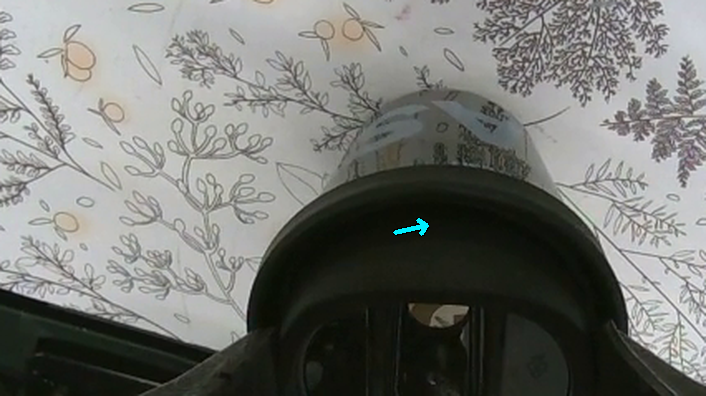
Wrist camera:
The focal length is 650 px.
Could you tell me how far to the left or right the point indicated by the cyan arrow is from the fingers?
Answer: 0.2 centimetres left.
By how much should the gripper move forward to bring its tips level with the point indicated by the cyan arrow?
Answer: 0.8 centimetres.
